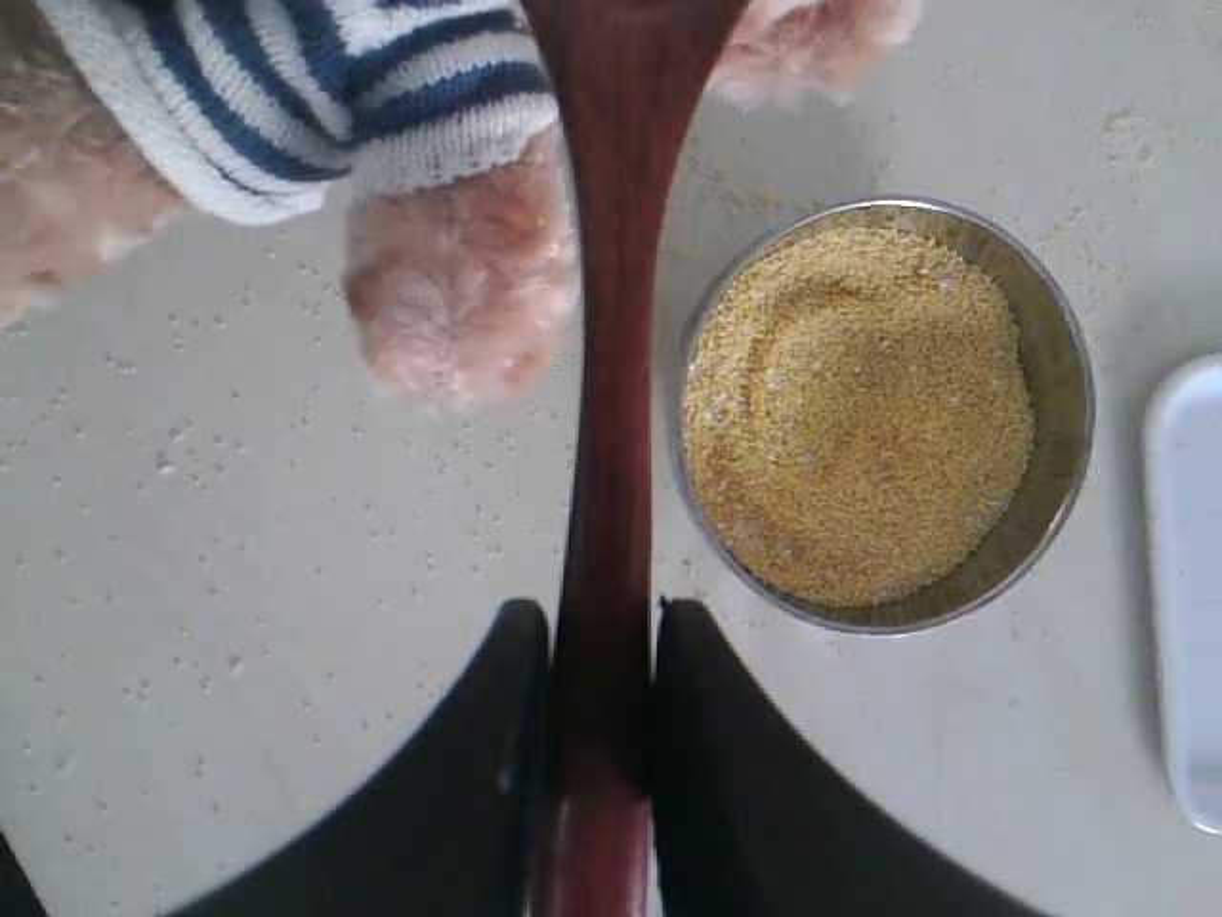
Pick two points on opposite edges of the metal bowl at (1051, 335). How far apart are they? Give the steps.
Real span ≈ 13.7 cm
Opposite edges: (789, 227), (978, 607)
Span in pixels = √((978 − 789)² + (607 − 227)²) = 424 px
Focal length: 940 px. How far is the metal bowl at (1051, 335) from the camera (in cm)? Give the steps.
Distance = focal length × real span ÷ span in pixels = 940 × 13.7 ÷ 424 = 30.4 cm
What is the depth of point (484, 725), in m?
0.086
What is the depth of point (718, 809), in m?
0.073
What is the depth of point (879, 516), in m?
0.321
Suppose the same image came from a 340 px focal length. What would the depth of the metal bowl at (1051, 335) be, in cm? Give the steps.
Distance = focal length × real span ÷ span in pixels = 340 × 13.7 ÷ 424 = 11.0 cm
